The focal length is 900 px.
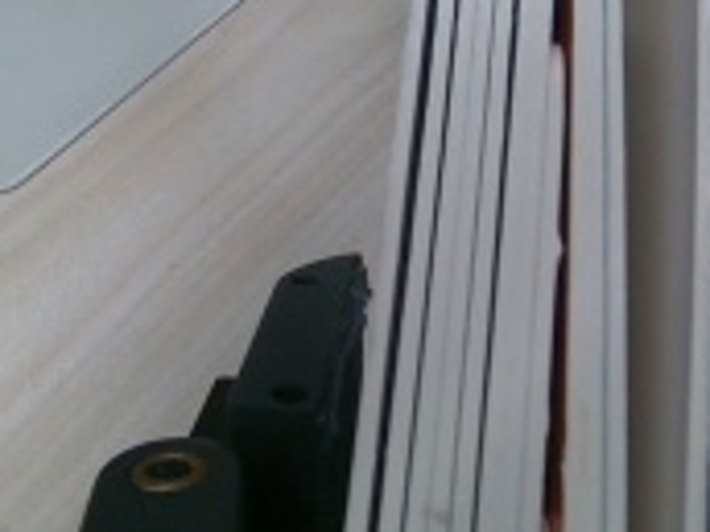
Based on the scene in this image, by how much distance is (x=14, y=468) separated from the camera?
0.18 meters

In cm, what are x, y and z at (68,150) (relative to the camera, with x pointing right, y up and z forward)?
(-6.4, 2.6, 20.6)

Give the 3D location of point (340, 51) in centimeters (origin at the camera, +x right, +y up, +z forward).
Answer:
(-0.3, 5.2, 21.9)

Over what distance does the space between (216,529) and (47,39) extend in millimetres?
180

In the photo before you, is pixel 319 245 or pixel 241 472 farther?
pixel 319 245

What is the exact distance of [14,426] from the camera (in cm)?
18.1

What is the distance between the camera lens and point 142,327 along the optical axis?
0.19 meters

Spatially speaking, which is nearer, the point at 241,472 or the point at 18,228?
the point at 241,472

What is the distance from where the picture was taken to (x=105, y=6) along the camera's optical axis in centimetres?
22.2

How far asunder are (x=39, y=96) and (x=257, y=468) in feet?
0.52

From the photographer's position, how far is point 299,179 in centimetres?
20.5

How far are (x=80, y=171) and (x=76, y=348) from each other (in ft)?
0.14

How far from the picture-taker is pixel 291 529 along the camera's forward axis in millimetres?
77

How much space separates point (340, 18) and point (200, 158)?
5.1 centimetres

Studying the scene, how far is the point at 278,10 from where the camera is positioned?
0.22 m

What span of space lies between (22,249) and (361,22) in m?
0.10

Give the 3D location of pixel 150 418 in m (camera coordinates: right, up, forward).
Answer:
(-0.040, -0.031, 0.182)

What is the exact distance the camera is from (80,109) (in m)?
0.21

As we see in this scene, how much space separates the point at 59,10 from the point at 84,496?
117 mm

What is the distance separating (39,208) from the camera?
200mm
